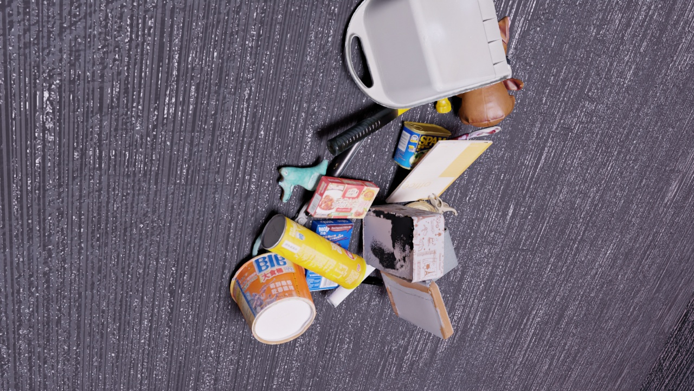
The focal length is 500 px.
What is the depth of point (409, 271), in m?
0.959
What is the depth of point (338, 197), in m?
0.948
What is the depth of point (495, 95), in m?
0.905
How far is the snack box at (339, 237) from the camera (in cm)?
102.6
